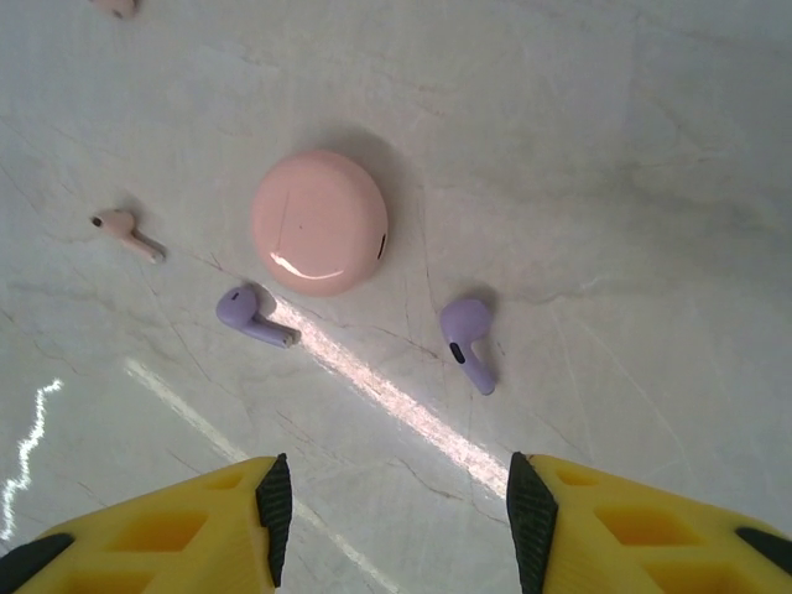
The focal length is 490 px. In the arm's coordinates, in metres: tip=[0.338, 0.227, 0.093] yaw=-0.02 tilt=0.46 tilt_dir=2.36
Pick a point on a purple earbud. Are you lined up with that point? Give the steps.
Purple earbud: at (465, 318)
Where the gripper would land: (469, 375)
Offset right in the image ≈ -0.001 m
Offset up in the image ≈ 0.018 m
Image right, in the arm's axes = (cos(yaw), sin(yaw)) = (cos(-0.02), sin(-0.02)) = (1.000, -0.020)
Image up, in the arm's axes = (-sin(yaw), cos(yaw)) = (0.020, 1.000)
Move = offset right * image right + offset up * image up = -0.001 * (1.000, -0.020) + 0.018 * (0.020, 1.000) = (-0.001, 0.018) m
Goal = tip + move = (0.338, 0.227) + (-0.001, 0.018) = (0.337, 0.245) m
Distance to move = sqrt((-0.001)^2 + 0.018^2) = 0.018 m
Lined up (within 0.02 m)? 0.018 < 0.02, so yes
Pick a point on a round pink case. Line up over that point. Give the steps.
Round pink case: at (319, 215)
Where the gripper would land: (469, 375)
Offset right in the image ≈ -0.047 m
Offset up in the image ≈ 0.051 m
Image right, in the arm's axes = (cos(yaw), sin(yaw)) = (cos(-0.02), sin(-0.02)) = (1.000, -0.020)
Image up, in the arm's axes = (-sin(yaw), cos(yaw)) = (0.020, 1.000)
Move = offset right * image right + offset up * image up = -0.047 * (1.000, -0.020) + 0.051 * (0.020, 1.000) = (-0.046, 0.052) m
Goal = tip + move = (0.338, 0.227) + (-0.046, 0.052) = (0.292, 0.279) m
Distance to move = sqrt((-0.046)^2 + 0.052^2) = 0.069 m
Already lined up (within 0.02 m)? 0.069 >= 0.02, so no
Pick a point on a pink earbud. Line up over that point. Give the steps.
Pink earbud: at (116, 223)
Where the gripper would land: (469, 375)
Offset right in the image ≈ -0.150 m
Offset up in the image ≈ 0.051 m
Image right, in the arm's axes = (cos(yaw), sin(yaw)) = (cos(-0.02), sin(-0.02)) = (1.000, -0.020)
Image up, in the arm's axes = (-sin(yaw), cos(yaw)) = (0.020, 1.000)
Move = offset right * image right + offset up * image up = -0.150 * (1.000, -0.020) + 0.051 * (0.020, 1.000) = (-0.149, 0.054) m
Goal = tip + move = (0.338, 0.227) + (-0.149, 0.054) = (0.189, 0.281) m
Distance to move = sqrt((-0.149)^2 + 0.054^2) = 0.158 m
Already lined up (within 0.02 m)? 0.158 >= 0.02, so no
